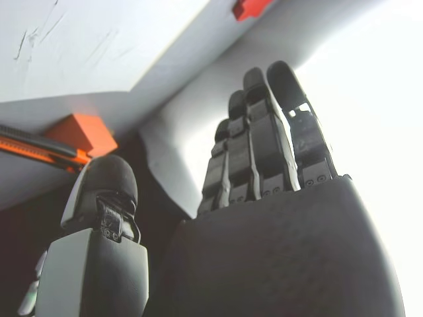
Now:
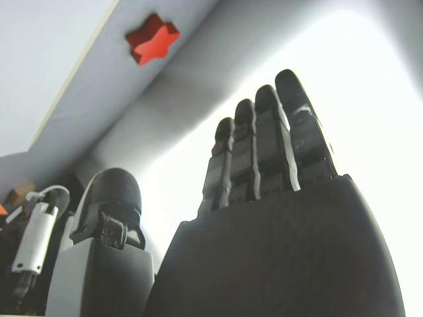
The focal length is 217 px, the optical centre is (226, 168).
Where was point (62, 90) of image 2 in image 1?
[176, 35]
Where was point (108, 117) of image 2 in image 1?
[187, 75]
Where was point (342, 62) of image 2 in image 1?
out of view
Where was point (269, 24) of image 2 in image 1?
out of view
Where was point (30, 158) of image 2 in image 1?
[124, 101]
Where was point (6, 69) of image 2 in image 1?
[159, 0]
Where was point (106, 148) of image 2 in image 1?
[174, 108]
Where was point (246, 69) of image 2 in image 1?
[328, 36]
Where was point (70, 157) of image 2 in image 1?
[145, 111]
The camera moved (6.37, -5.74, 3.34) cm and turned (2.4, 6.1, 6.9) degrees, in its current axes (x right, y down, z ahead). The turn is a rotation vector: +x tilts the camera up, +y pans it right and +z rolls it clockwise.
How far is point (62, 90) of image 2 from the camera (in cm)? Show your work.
Same point in image 1: (176, 35)
Lens distortion: small
Corrected for the turn = (176, 35) rotated by (-2.4, -6.1, -6.9) degrees = (137, 51)
Disparity in x = 137 − 62 = 75 px
Pixels from centre = 137 − 226 = -89 px
Depth = (focal length × move right − pixels from centre × move ahead) ÷ disparity = (217 × 6.37 − (-89) × 3.34) ÷ 75 = (1382.29 − (-297.26)) ÷ 75 = 1679.55 ÷ 75 = 22.4 cm
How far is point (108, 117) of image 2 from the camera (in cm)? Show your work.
Same point in image 1: (187, 75)
Lens distortion: small
Corrected for the turn = (187, 75) rotated by (-2.4, -6.1, -6.9) degrees = (153, 90)
Disparity in x = 153 − 108 = 45 px
Pixels from centre = 153 − 226 = -73 px
Depth = (focal length × move right − pixels from centre × move ahead) ÷ disparity = (217 × 6.37 − (-73) × 3.34) ÷ 45 = (1382.29 − (-243.82)) ÷ 45 = 1626.11 ÷ 45 = 36.1 cm
